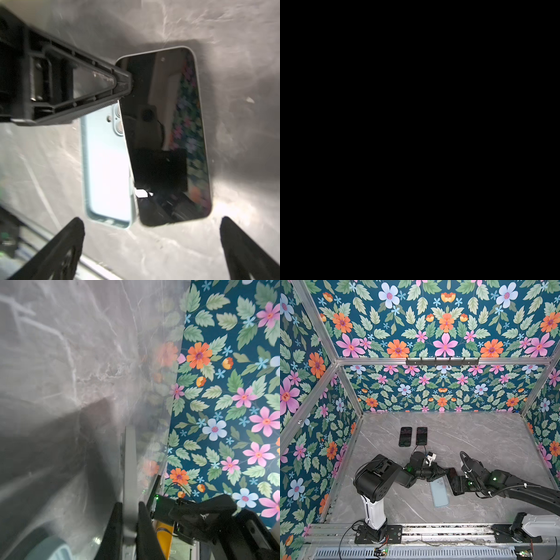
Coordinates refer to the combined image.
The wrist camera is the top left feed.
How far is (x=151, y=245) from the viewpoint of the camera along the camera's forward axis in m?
0.191

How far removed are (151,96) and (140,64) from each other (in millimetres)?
29

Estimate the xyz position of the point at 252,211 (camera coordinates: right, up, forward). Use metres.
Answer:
(0.104, -0.062, 0.140)

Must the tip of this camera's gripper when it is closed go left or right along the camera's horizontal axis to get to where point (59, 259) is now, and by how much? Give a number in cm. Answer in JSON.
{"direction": "left", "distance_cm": 4.3}

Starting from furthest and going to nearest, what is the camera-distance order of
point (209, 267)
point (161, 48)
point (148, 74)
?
point (161, 48), point (148, 74), point (209, 267)

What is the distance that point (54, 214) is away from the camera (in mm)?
266

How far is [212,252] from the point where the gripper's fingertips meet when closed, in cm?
3.6

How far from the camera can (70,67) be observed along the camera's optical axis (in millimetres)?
142

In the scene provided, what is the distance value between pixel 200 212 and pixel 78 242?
10.7cm

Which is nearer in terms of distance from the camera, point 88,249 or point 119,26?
point 119,26

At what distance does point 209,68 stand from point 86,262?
0.959 feet

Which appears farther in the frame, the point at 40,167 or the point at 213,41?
the point at 40,167

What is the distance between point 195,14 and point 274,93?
0.099m

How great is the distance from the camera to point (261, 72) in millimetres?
127

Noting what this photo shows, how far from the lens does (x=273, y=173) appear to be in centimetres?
13.0

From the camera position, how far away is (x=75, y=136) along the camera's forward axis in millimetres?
229

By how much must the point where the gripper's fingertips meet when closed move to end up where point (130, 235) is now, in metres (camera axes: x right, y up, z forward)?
(-0.017, -0.065, 0.108)

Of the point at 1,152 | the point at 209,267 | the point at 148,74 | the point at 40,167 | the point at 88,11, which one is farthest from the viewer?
the point at 1,152

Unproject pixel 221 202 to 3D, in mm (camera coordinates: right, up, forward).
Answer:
(81, -57, 151)

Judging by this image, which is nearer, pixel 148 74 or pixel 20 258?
pixel 148 74

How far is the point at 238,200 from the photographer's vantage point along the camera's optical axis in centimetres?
14.4

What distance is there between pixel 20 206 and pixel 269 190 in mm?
385

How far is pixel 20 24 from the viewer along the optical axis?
107 mm

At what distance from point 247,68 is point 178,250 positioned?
7.36 inches

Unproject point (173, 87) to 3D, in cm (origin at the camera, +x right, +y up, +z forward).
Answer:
(3.1, 4.4, 13.5)

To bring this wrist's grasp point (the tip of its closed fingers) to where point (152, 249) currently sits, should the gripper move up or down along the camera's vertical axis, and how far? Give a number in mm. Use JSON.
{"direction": "down", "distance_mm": 75}

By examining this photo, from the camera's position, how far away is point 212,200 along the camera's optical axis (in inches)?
5.66
